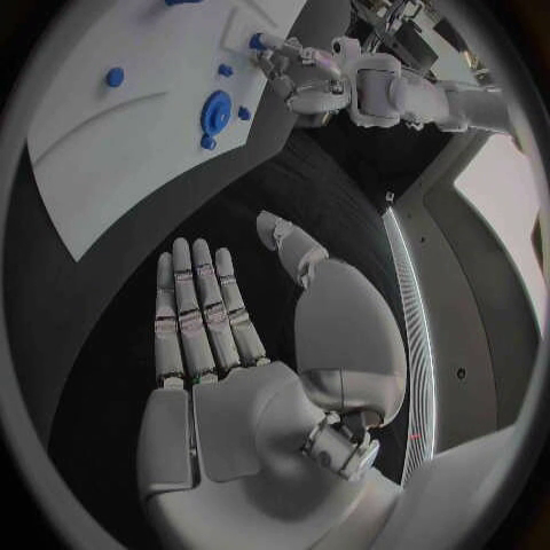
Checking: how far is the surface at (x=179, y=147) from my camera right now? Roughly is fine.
5 inches
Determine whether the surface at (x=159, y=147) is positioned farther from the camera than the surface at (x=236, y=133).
No
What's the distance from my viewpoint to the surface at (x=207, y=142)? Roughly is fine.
6 inches
